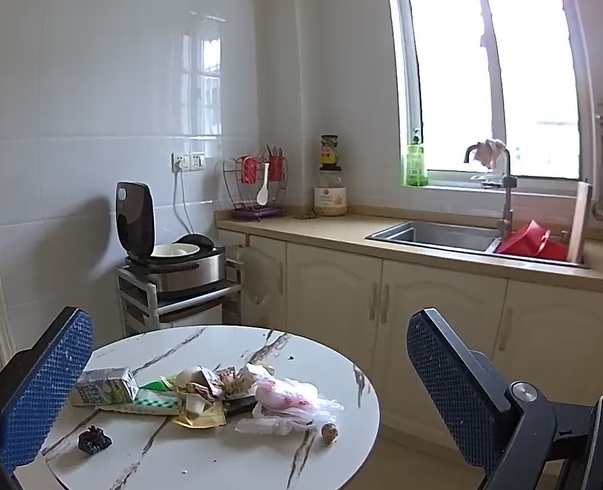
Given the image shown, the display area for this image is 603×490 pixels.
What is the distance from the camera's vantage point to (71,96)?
1.04 metres

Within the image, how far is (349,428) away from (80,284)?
43.46 inches

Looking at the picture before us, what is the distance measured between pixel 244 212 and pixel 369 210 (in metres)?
0.59

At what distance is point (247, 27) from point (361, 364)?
5.271ft

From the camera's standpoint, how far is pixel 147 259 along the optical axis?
114.8cm

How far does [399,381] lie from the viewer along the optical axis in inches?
46.78

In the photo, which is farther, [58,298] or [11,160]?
[58,298]

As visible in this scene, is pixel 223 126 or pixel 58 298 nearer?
pixel 58 298

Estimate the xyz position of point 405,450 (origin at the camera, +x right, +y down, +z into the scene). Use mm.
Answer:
(406, 762, 1197)

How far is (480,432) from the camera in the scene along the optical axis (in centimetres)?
7.5

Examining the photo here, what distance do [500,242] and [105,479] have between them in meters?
1.28

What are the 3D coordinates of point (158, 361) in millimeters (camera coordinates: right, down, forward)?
(-258, 222, 633)

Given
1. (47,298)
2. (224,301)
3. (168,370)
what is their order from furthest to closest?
(224,301) > (47,298) > (168,370)

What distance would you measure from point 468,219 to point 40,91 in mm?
1707

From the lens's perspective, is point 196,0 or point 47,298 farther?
point 196,0

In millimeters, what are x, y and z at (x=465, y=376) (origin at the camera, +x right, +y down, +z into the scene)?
(43, 34, 86)

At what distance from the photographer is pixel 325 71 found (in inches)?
67.53

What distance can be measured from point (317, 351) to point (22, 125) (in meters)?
1.13

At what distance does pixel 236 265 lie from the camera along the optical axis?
142.0cm

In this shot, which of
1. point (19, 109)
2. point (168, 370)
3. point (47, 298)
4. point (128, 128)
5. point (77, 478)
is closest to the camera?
point (77, 478)

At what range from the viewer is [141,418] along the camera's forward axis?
46.9cm

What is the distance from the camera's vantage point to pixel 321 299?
1.34m

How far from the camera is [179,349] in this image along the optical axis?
686mm
